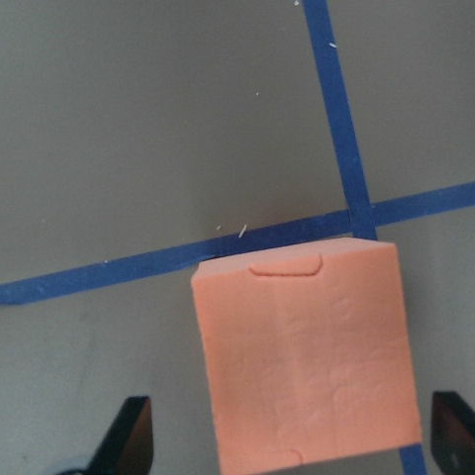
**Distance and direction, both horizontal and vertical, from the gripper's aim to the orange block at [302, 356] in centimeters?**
right by 0.2 centimetres and up by 2.7 centimetres

